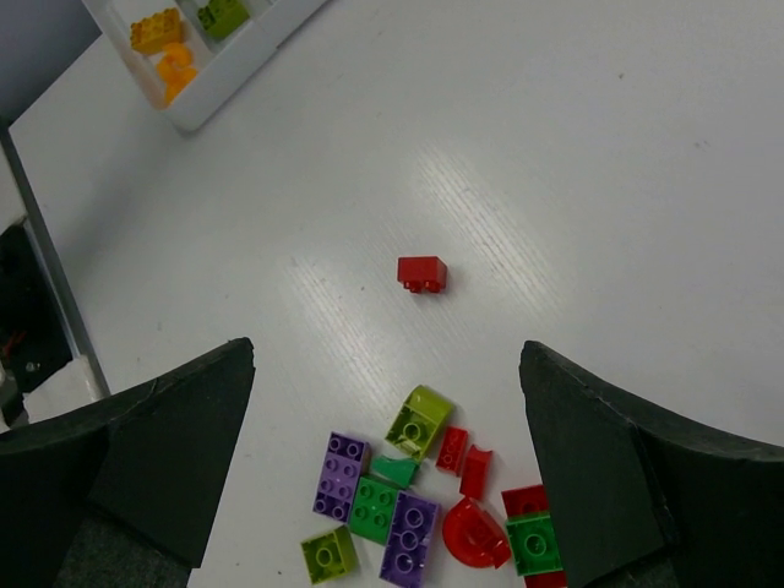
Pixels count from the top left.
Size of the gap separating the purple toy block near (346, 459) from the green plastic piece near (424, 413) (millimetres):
17
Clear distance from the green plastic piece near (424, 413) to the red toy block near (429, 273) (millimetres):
73
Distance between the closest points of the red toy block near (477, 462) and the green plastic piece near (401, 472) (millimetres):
34
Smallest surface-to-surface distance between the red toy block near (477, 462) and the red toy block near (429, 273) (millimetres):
118
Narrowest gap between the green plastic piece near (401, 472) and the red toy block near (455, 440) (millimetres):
16
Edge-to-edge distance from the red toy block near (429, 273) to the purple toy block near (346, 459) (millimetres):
122
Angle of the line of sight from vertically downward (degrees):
23
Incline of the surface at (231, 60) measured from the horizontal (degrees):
89
